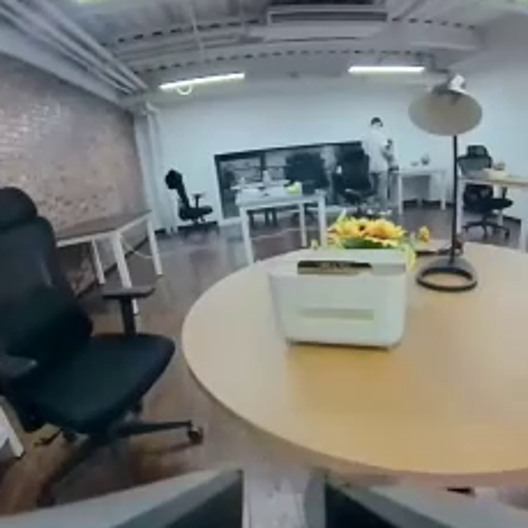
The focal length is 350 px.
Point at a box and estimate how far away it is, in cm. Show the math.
Position in the image: (342, 296)
Endpoints: (273, 296), (406, 296)
Size in pixels = 406 - 273 = 133 px
Real size ~ 19.9 cm
Depth = focal length * real size / size in pixels = 350 * 19.9 / 133 = 52.4 cm
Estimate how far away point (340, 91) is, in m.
5.331
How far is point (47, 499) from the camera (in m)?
1.066
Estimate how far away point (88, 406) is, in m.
0.937
